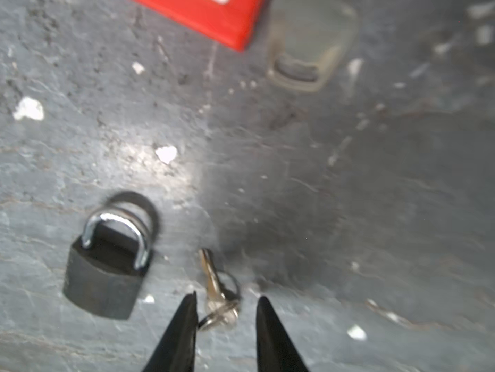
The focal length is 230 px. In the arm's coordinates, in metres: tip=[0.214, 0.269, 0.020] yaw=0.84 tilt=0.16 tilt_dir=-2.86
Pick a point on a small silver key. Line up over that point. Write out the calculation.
Small silver key: at (218, 298)
Where the gripper would land: (227, 283)
Offset right in the image ≈ -0.005 m
Offset up in the image ≈ -0.008 m
Image right, in the arm's axes = (cos(yaw), sin(yaw)) = (cos(0.84), sin(0.84)) = (0.667, 0.745)
Image up, in the arm's axes = (-sin(yaw), cos(yaw)) = (-0.745, 0.667)
Move = offset right · image right + offset up · image up = -0.005 · (0.667, 0.745) + (-0.008) · (-0.745, 0.667) = (0.003, -0.009) m
New position = tip + move = (0.214, 0.269) + (0.003, -0.009) = (0.217, 0.260) m
Distance to move = √(0.003² + (-0.009)²) = 0.009 m
Lined up before the move (within 0.02 m)? 0.009 < 0.02, so yes
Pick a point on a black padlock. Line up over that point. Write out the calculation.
Black padlock: at (105, 281)
Where the gripper would land: (227, 283)
Offset right in the image ≈ -0.048 m
Offset up in the image ≈ 0.009 m
Image right, in the arm's axes = (cos(yaw), sin(yaw)) = (cos(0.84), sin(0.84)) = (0.667, 0.745)
Image up, in the arm's axes = (-sin(yaw), cos(yaw)) = (-0.745, 0.667)
Move = offset right · image right + offset up · image up = -0.048 · (0.667, 0.745) + 0.009 · (-0.745, 0.667) = (-0.039, -0.030) m
New position = tip + move = (0.214, 0.269) + (-0.039, -0.030) = (0.175, 0.239) m
Distance to move = √((-0.039)² + (-0.030)²) = 0.049 m
Lined up before the move (within 0.02 m)? 0.049 ≥ 0.02, so no
